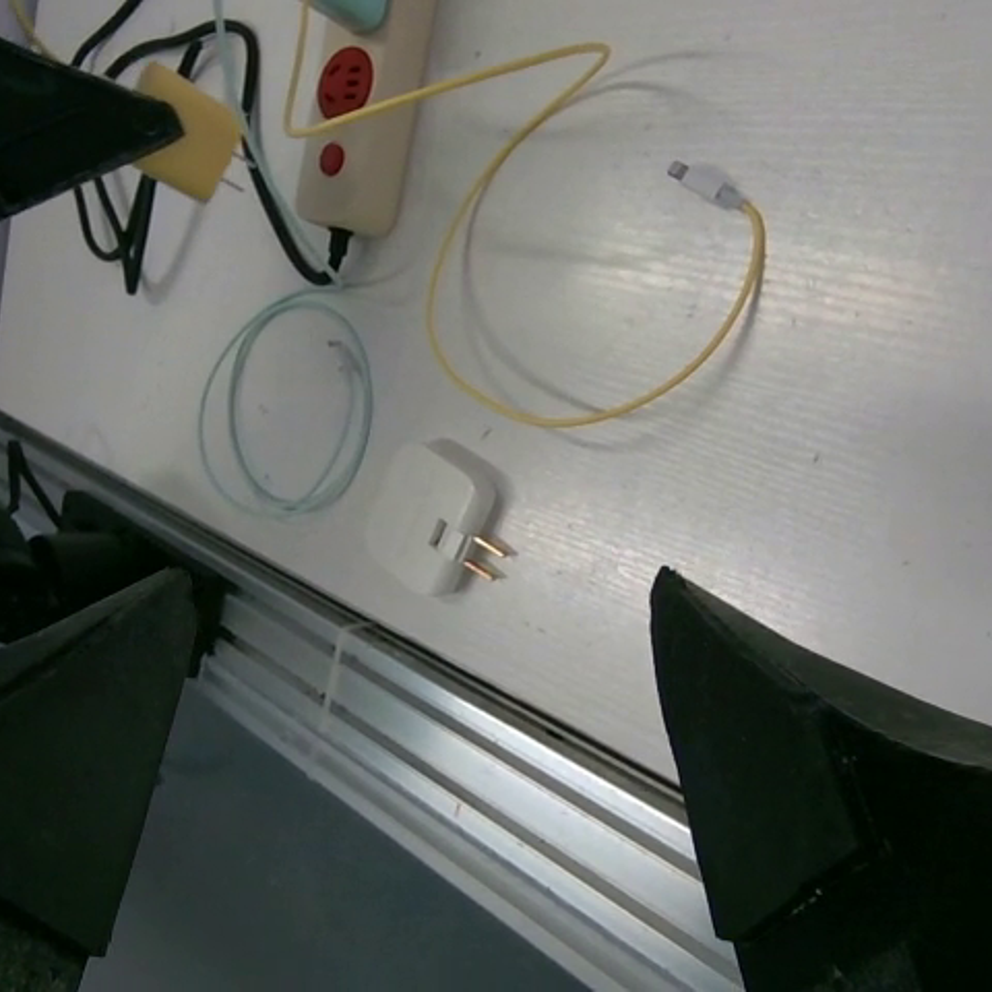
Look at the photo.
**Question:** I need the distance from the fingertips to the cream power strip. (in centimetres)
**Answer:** 30.3

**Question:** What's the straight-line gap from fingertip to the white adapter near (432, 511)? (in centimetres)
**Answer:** 23.0

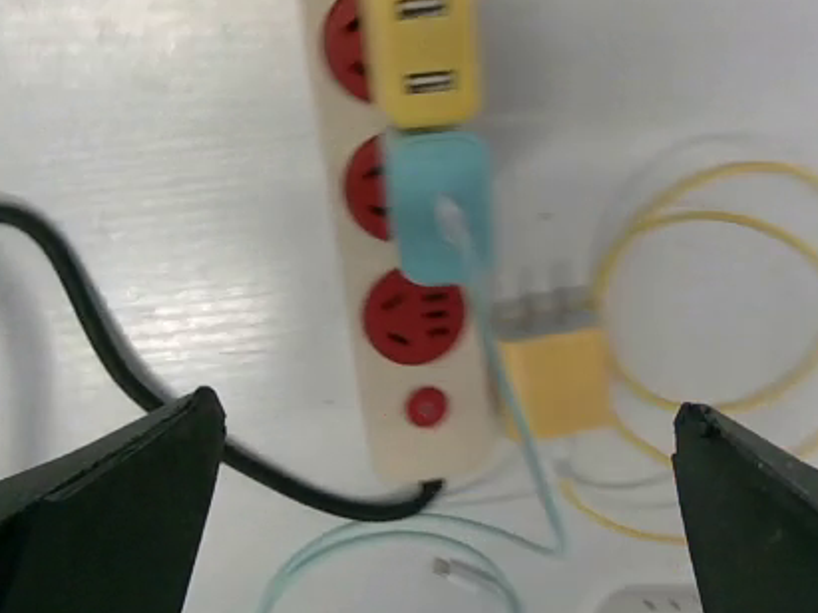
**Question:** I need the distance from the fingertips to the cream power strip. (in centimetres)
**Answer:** 13.6

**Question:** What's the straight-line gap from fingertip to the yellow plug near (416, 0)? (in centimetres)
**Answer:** 10.9

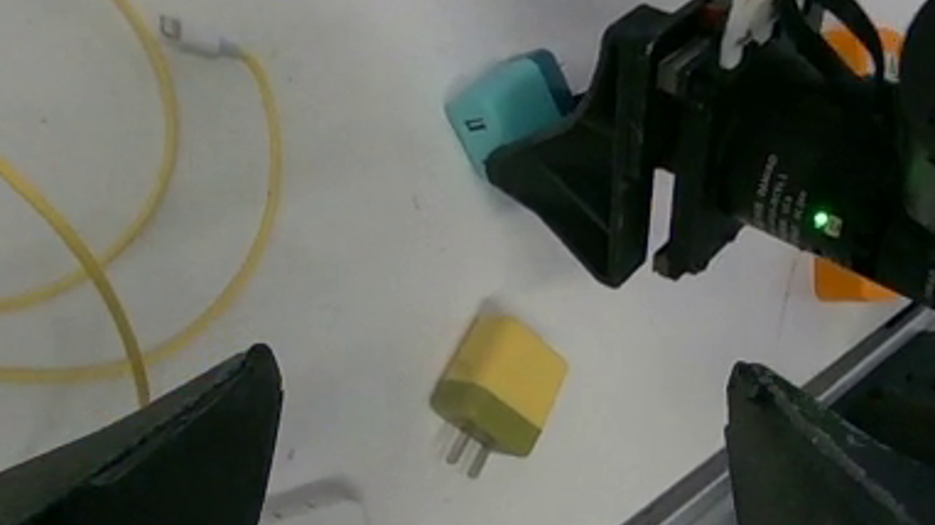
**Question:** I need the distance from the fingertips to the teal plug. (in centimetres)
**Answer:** 24.7

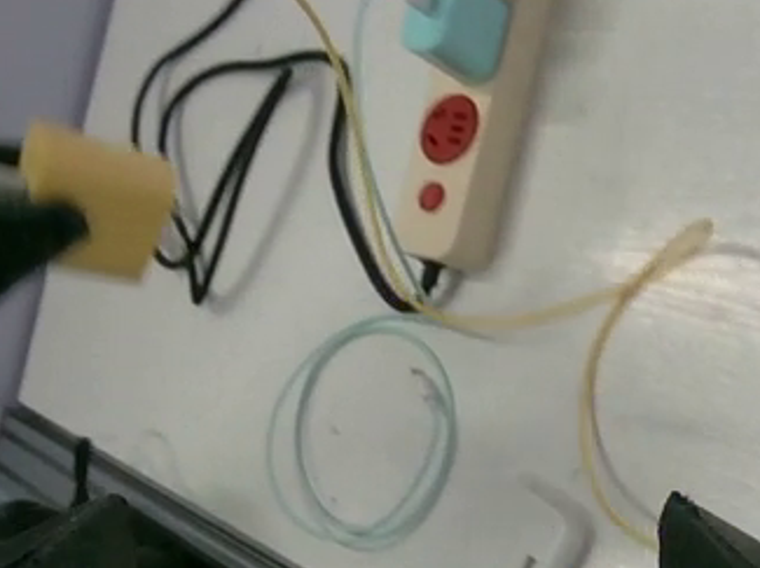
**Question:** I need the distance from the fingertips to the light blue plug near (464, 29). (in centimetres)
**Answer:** 34.5

